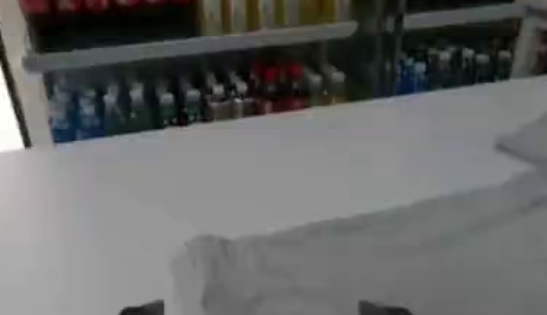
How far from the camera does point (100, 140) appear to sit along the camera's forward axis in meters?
0.531

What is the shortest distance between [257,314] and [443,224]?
0.557ft

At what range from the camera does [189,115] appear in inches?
53.21

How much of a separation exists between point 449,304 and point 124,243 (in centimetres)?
23.3

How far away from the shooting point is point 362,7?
1.356 m

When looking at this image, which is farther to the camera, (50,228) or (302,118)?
(302,118)

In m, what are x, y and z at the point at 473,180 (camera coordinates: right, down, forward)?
(0.175, 0.021, 0.435)

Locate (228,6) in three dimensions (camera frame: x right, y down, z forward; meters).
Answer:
(-0.119, -0.390, 1.268)

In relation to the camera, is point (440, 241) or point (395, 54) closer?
point (440, 241)

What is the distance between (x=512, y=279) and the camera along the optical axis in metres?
0.318

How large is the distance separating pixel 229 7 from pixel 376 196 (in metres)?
0.974

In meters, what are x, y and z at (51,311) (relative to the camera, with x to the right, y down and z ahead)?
(-0.144, 0.099, 0.293)

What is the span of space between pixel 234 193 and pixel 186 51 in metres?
0.918

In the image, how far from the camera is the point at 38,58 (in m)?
1.159

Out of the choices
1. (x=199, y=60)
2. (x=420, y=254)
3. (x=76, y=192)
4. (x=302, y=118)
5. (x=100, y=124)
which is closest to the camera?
(x=420, y=254)

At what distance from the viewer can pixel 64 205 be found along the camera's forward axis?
408 mm

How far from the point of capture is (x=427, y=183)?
43.2cm

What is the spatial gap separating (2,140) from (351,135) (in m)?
1.758

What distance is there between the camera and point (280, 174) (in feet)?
1.478

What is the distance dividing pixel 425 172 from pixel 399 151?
45mm

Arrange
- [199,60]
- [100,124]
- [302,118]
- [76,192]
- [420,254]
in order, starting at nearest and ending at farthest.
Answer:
[420,254]
[76,192]
[302,118]
[100,124]
[199,60]

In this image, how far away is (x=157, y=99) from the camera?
4.401 ft

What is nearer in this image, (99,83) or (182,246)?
(182,246)
